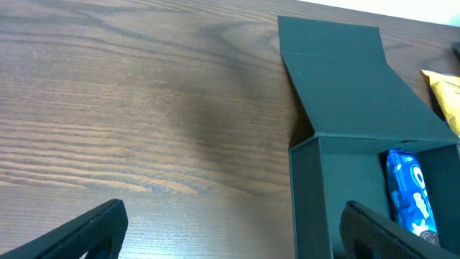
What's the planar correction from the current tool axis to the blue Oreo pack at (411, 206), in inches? Right: 9.3 inches, then down: 5.9 inches.
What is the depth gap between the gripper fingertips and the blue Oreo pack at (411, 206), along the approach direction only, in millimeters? 157 millimeters.
